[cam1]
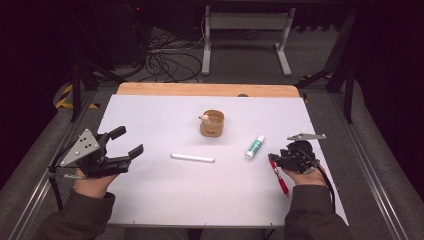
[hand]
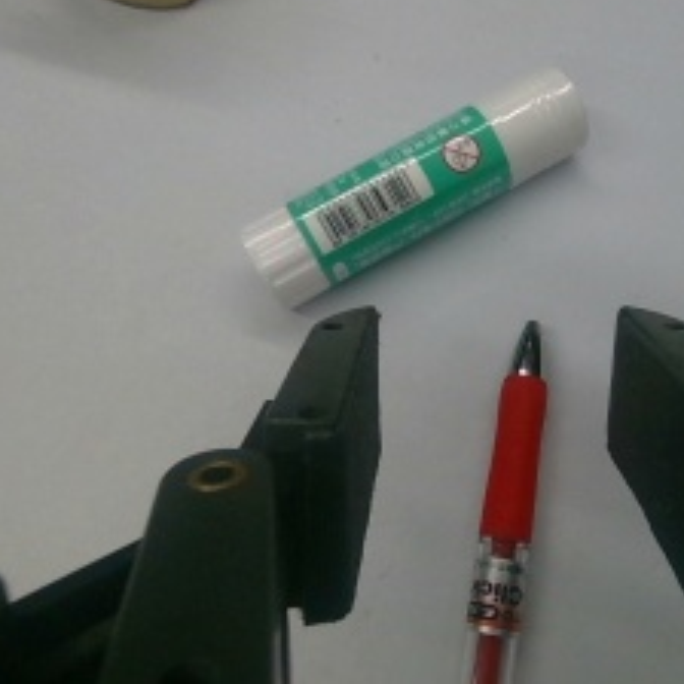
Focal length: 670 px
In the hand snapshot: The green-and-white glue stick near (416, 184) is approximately 2.5 centimetres in width.
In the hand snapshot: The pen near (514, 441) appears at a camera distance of 15.4 centimetres.
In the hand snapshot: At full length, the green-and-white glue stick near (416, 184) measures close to 9.6 centimetres.
